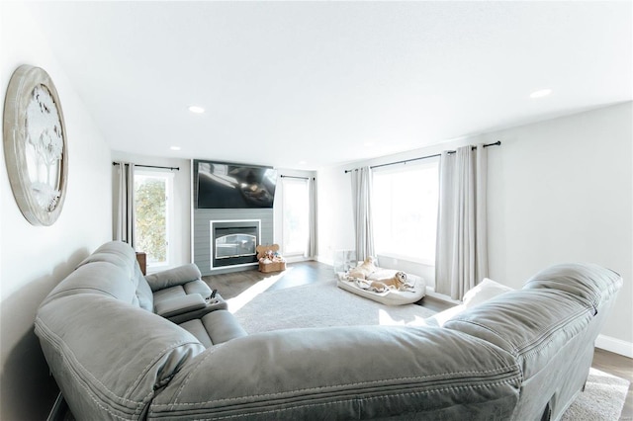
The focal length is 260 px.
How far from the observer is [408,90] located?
221cm

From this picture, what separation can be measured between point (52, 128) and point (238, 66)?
1165mm

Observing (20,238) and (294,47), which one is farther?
(294,47)

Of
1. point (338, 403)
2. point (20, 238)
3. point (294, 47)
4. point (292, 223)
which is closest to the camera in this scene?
point (338, 403)

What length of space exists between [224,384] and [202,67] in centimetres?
198

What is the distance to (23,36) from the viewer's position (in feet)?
4.08

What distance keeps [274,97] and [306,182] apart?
4.69 m

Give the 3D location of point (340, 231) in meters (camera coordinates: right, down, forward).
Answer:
(0.58, 0.51, 6.23)

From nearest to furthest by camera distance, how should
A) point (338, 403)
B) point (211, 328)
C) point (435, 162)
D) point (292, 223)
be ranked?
1. point (338, 403)
2. point (211, 328)
3. point (435, 162)
4. point (292, 223)

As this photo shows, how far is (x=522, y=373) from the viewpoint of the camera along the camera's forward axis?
69cm

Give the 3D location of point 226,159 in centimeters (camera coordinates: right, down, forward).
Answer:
(-184, -105, 539)

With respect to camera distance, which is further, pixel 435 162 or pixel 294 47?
pixel 435 162

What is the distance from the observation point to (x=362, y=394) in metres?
0.53

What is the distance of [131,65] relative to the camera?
1.80m

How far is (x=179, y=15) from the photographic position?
1328 mm

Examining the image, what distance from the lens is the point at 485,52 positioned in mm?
1660

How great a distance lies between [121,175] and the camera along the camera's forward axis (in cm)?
456

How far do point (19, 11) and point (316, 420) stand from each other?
6.73 ft

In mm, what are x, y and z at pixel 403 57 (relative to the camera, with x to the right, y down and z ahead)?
(567, -1002, 1716)

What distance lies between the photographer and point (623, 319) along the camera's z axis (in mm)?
2545

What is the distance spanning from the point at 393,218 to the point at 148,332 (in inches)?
192

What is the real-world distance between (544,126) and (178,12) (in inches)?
147

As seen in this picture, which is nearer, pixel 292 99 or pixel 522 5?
pixel 522 5
